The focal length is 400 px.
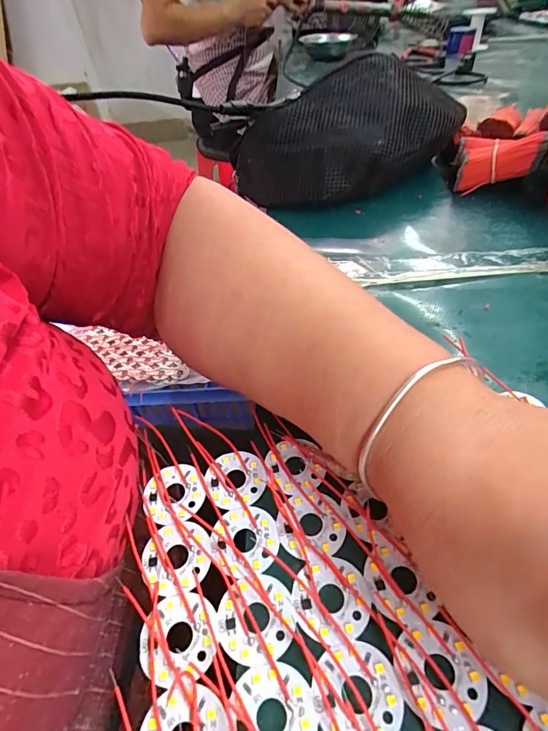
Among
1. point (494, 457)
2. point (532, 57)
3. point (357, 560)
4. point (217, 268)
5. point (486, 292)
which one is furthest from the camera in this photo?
point (532, 57)

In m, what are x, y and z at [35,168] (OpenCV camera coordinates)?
(-0.102, -0.084, 0.173)

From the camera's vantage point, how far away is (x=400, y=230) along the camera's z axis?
1.160 ft

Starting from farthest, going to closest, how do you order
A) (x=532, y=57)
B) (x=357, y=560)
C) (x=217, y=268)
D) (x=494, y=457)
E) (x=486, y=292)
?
(x=532, y=57) → (x=486, y=292) → (x=217, y=268) → (x=357, y=560) → (x=494, y=457)

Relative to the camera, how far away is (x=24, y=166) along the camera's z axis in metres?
0.17

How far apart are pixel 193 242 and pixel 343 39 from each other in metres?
0.92

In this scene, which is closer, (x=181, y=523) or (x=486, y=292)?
(x=181, y=523)

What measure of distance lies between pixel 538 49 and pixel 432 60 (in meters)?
0.40

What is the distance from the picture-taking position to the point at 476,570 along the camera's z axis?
113mm

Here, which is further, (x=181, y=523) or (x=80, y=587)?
(x=181, y=523)

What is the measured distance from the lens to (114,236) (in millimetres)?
205

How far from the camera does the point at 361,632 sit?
0.510 ft

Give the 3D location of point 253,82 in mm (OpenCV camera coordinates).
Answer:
(-63, -848, 1210)

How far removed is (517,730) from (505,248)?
0.31 metres

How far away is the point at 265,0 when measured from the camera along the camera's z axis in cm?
106.9

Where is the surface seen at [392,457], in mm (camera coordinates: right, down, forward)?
(42, 32, 143)

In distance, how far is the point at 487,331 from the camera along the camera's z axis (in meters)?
0.26

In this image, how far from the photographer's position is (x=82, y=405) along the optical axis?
180mm

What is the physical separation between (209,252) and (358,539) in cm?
15.8

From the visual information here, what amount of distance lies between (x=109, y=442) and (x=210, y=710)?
111 mm

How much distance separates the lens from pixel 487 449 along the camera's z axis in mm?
129

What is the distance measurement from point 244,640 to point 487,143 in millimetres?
439

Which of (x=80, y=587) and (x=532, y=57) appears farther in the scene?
(x=532, y=57)
